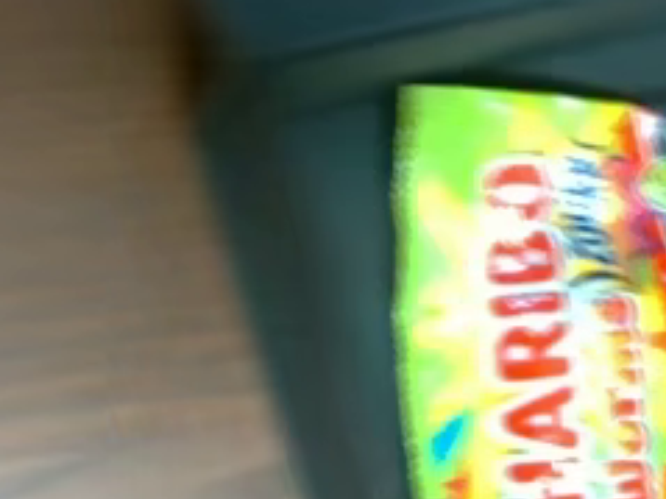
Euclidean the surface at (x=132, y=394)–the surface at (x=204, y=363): 2 cm
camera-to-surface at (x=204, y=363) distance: 25 cm
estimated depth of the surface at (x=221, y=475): 25 cm
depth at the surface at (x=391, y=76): 26 cm
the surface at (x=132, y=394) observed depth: 25 cm
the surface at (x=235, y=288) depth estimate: 25 cm
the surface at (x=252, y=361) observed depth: 26 cm
